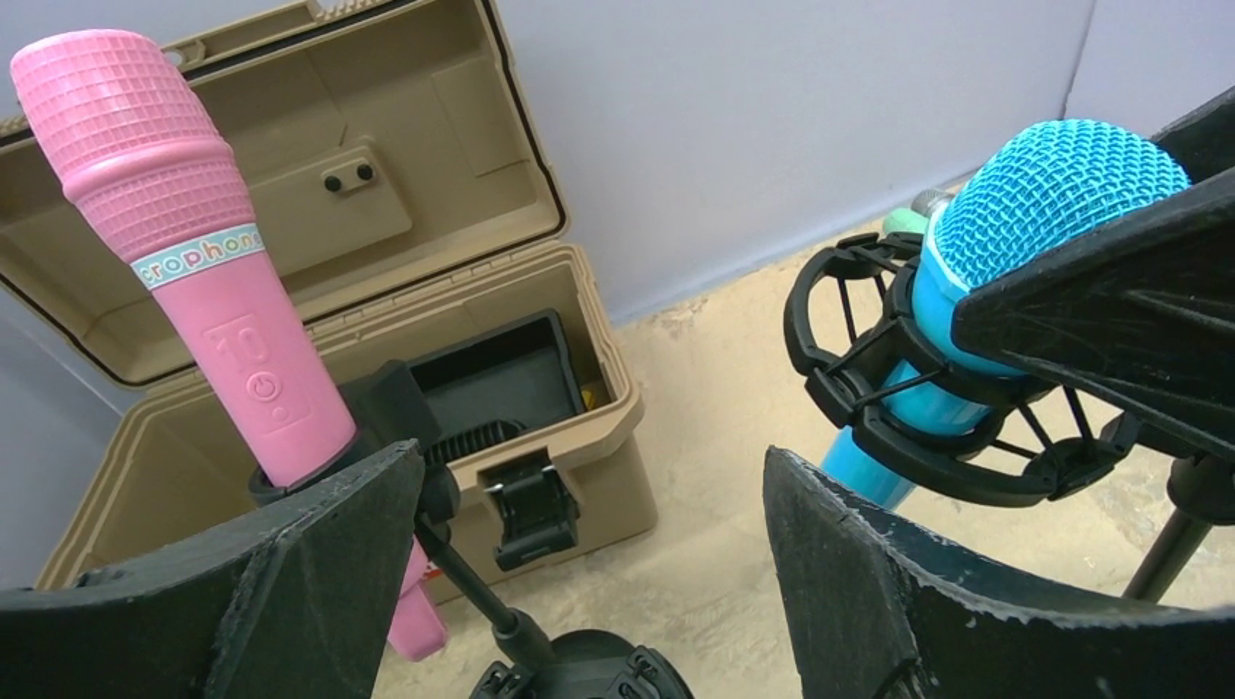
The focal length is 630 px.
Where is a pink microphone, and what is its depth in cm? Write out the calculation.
Pixel: (134, 146)
Edges: (141, 278), (252, 207)
Size in pixels = √((252 - 141)² + (278 - 207)²) = 132 px
Actual size ≈ 3.8 cm
Depth = focal length · actual size / size in pixels = 630 · 3.8 / 132 = 18.1 cm
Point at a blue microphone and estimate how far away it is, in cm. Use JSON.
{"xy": [1078, 171], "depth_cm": 13.5}
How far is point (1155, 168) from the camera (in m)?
0.135
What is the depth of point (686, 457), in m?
0.594
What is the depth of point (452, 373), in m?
0.610
